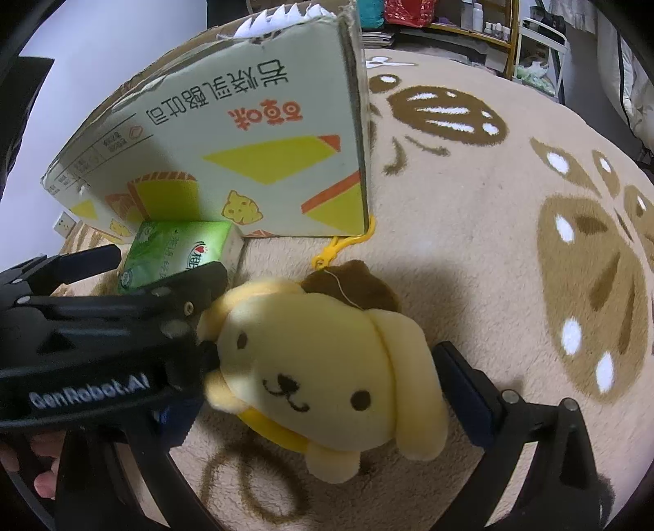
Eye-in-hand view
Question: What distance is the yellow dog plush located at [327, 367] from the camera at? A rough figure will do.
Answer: 8cm

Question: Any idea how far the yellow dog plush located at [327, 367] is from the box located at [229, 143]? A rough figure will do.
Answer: 9cm

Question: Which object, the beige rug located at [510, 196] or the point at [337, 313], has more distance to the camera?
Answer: the beige rug located at [510, 196]

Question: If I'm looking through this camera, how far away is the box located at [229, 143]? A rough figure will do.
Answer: 8cm

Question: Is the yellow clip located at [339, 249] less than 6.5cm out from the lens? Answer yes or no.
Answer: no

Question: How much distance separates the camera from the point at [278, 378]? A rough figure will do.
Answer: 8cm

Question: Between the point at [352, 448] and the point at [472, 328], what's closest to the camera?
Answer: the point at [352, 448]

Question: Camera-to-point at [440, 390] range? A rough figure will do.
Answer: 7cm

